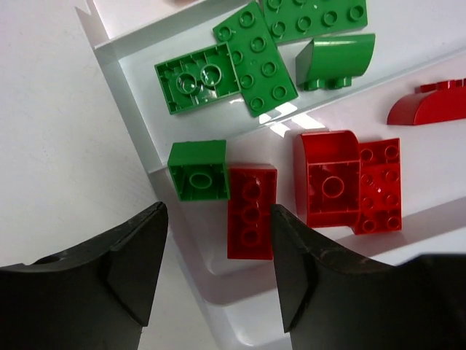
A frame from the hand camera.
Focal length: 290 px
With respect to the gripper's fingertips, which is farther: the tray at x=421, y=33 or the green lego at x=267, y=87? Return JSON.
Answer: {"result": "tray"}
Which way across the photo must the green brick at x=196, y=163 be dragged so that it reaches the green lego at x=267, y=87? Answer right or left. Return JSON.
Answer: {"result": "right"}
In the frame, which way do you look from the green lego at x=267, y=87 to find the green brick at x=196, y=163: down or up? Return JSON.
Answer: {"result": "down"}
